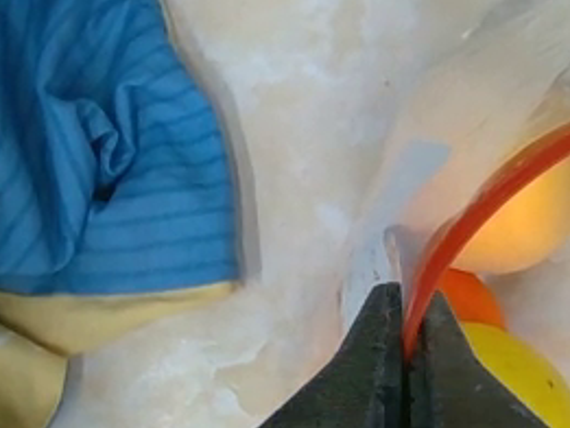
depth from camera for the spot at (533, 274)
360 mm
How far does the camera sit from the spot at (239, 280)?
379 mm
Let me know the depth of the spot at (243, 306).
388 mm
